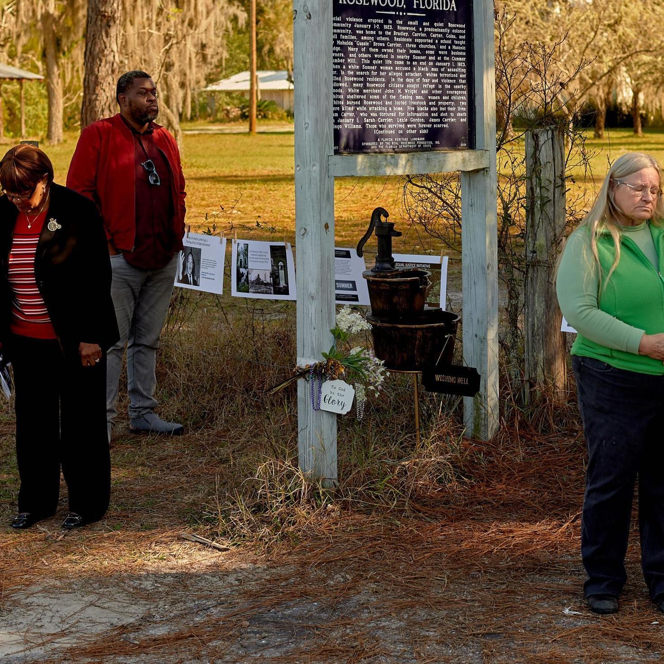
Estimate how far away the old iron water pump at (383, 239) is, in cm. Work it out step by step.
Edge pixels: (385, 209), (373, 271)
Actual span ≈ 31.1 cm
Span in pixels = √((385 − 373)² + (271 − 209)²) = 63 px
Focal length ≈ 1190 px
Depth = focal length × actual span / span in pixels = 1190 × 31.1 / 63 = 587.4 cm
